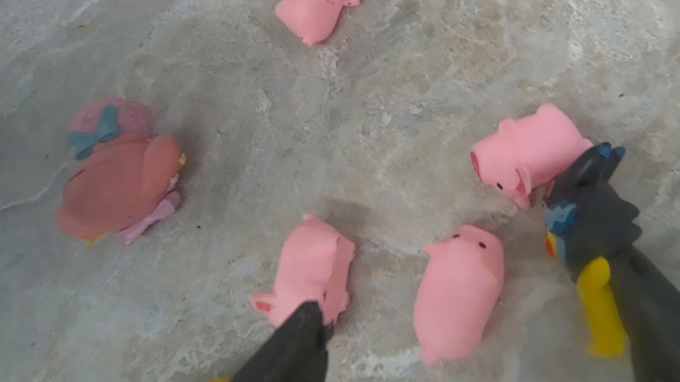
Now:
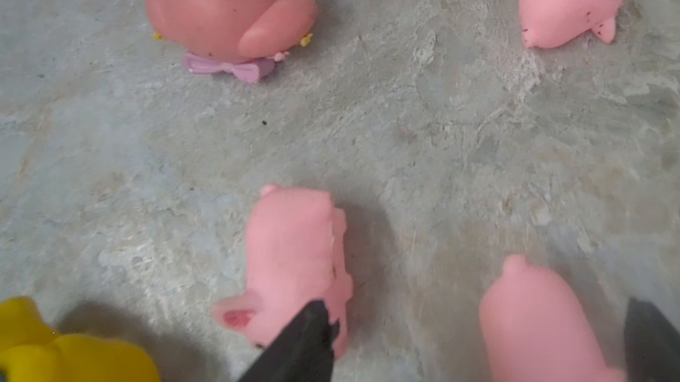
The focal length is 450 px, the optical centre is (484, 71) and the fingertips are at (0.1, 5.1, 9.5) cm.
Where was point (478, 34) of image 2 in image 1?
[287, 66]
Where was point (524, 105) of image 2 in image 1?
[338, 77]
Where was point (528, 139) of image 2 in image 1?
[352, 91]
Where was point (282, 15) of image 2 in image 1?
[155, 155]
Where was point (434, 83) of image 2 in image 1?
[280, 114]
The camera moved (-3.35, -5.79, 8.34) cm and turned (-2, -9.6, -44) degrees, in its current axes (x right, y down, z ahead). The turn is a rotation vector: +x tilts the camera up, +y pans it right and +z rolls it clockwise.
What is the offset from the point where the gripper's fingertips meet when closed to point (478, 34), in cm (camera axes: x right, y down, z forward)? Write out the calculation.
In image 1: (287, 66)
Lens distortion: small
Without the rotation = (287, 66) rotated by (2, 9.6, 44) degrees = (425, -50)
Disparity in y = -50 − 34 = -84 px
Pixels from centre = -50 − 71 = -121 px
Depth = (focal length × move down − pixels from centre × move ahead) / disparity = (450 × (-5.79) − (-121) × 8.34) / (-84) = (-2605.5 − (-1009.14)) / (-84) = -1596.36 / (-84) = 19.0 cm
Right of the camera = (x − centre x) × depth / focal length = (478 − 484) × 19.0 / 450 = -0.3 cm
Down from the camera = (y − centre y) × depth / focal length = (34 − 71) × 19.0 / 450 = -1.6 cm
From the fingertips = (right, down, depth) − fingertips = (-0.3, -1.6, 19.0) − (0.1, 5.1, 9.5) = (-0.4, -6.7, 9.5) cm
Would the fingertips close on that exact spot? no
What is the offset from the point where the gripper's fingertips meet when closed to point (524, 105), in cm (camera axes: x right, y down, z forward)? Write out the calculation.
In image 1: (338, 77)
Lens distortion: small
Without the rotation = (338, 77) rotated by (2, 9.6, 44) degrees = (451, -10)
Disparity in y = -10 − 105 = -115 px
Pixels from centre = -10 − 71 = -81 px
Depth = (focal length × move down − pixels from centre × move ahead) / disparity = (450 × (-5.79) − (-81) × 8.34) / (-115) = (-2605.5 − (-675.54)) / (-115) = -1929.96 / (-115) = 16.8 cm
Right of the camera = (x − centre x) × depth / focal length = (524 − 484) × 16.8 / 450 = 1.5 cm
Down from the camera = (y − centre y) × depth / focal length = (105 − 71) × 16.8 / 450 = 1.3 cm
From the fingertips = (right, down, depth) − fingertips = (1.5, 1.3, 16.8) − (0.1, 5.1, 9.5) = (1.4, -3.8, 7.3) cm
Would the fingertips close on that exact spot? no
